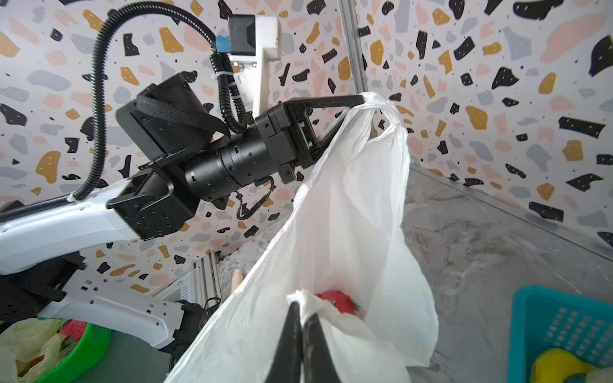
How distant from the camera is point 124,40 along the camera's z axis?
47.7 centimetres

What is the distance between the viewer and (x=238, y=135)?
22.9 cm

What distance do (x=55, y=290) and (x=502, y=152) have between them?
854mm

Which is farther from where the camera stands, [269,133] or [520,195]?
[520,195]

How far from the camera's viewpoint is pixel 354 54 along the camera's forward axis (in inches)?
27.29

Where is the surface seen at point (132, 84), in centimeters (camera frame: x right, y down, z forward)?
(-40.5, -23.5, 51.1)

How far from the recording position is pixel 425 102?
0.593 meters

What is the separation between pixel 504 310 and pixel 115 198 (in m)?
0.624

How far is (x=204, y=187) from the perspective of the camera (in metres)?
0.236

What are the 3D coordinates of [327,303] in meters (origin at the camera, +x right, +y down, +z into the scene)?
(0.011, 0.047, 0.095)

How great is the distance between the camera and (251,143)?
0.221 metres

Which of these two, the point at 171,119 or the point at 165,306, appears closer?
the point at 171,119

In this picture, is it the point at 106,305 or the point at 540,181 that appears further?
the point at 540,181

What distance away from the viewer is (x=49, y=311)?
292 mm

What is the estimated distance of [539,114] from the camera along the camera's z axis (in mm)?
404

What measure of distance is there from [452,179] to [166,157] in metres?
0.735

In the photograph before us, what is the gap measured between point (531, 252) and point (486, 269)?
0.306 feet
